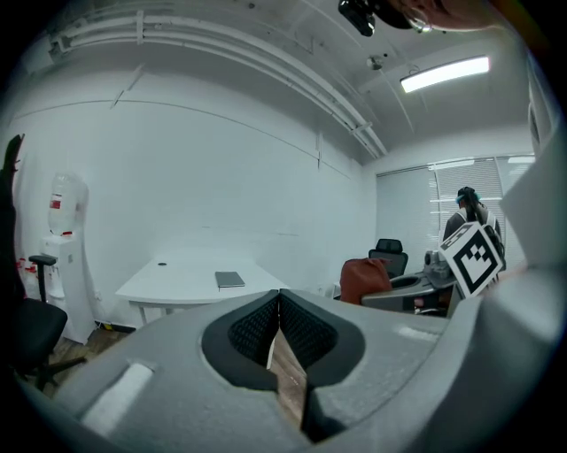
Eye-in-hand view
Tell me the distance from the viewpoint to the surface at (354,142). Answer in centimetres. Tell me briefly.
The distance from the camera to the surface at (354,142) is 250.1 centimetres.
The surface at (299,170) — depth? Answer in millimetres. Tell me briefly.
The surface at (299,170) appears at a camera distance of 1592 millimetres.
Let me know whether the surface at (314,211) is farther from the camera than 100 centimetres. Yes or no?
Yes
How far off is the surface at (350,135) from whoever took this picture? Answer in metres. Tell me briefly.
From the viewpoint of this photo, the surface at (350,135) is 2.419 metres away.
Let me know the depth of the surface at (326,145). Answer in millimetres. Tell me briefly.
The depth of the surface at (326,145) is 1922 millimetres.
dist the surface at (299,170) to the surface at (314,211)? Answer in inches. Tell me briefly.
Straight-line distance, the surface at (299,170) to the surface at (314,211): 22.1 inches.
